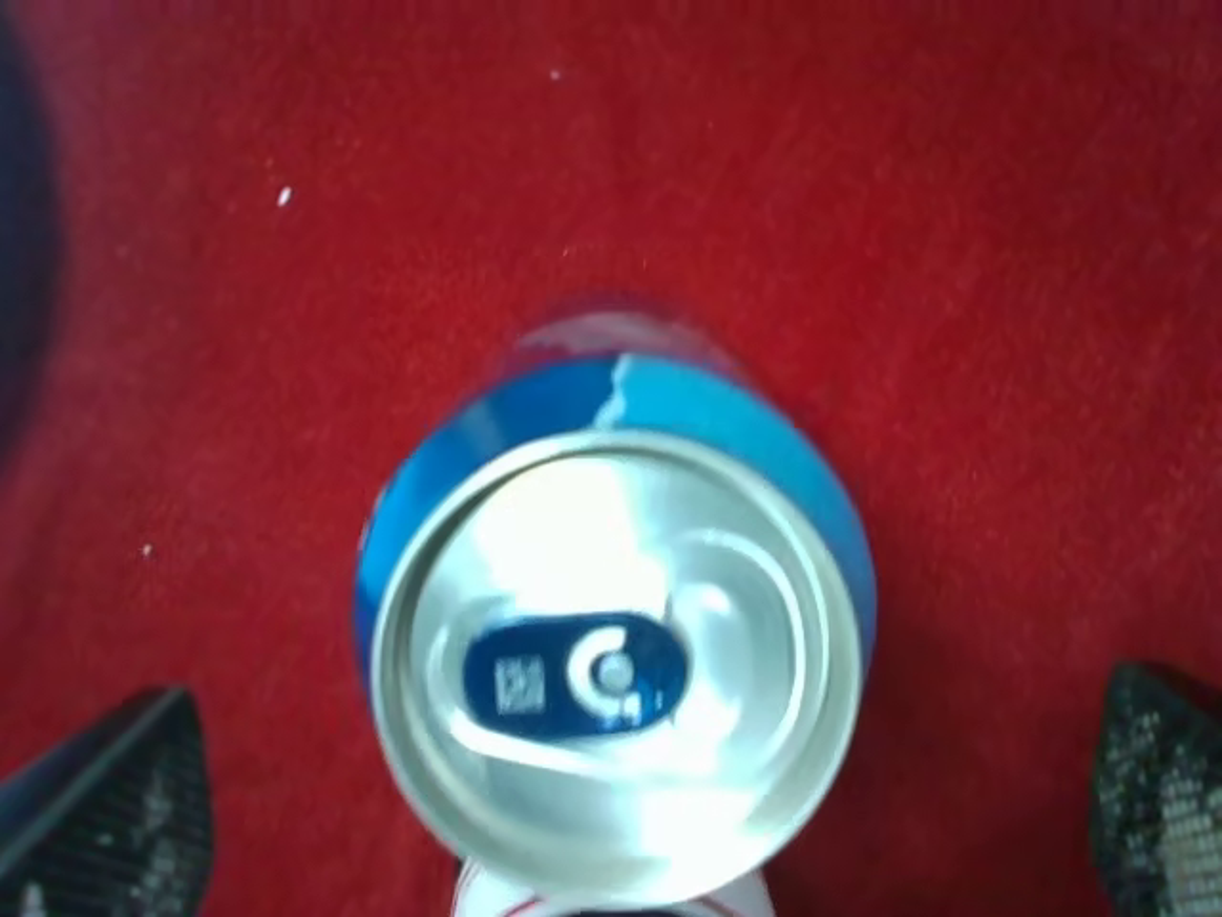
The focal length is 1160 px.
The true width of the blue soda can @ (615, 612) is 6.3 cm.
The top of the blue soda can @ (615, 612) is 16.8 cm above the floor.
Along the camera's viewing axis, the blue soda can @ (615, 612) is 13.0 cm out.
